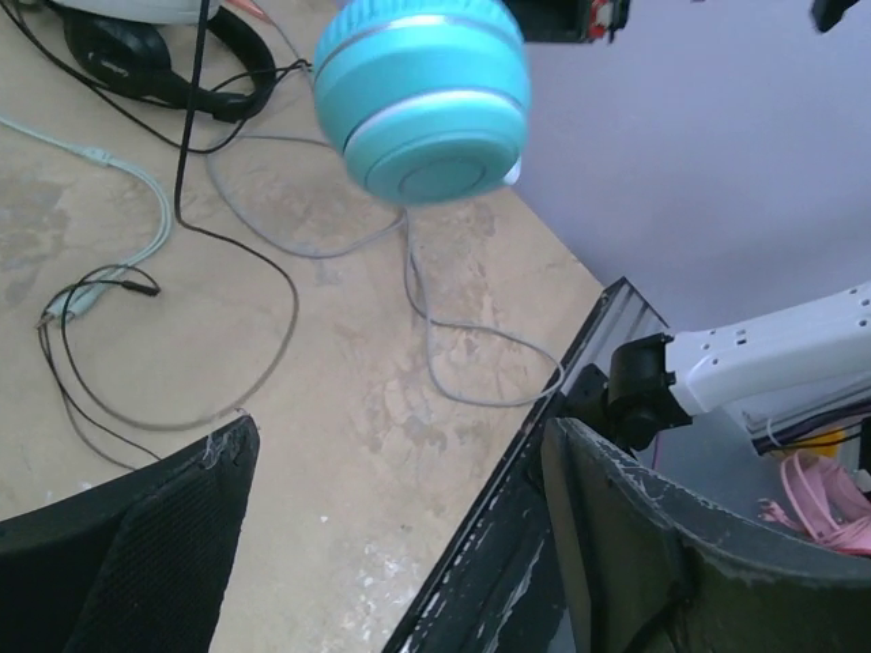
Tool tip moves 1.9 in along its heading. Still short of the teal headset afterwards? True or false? True.
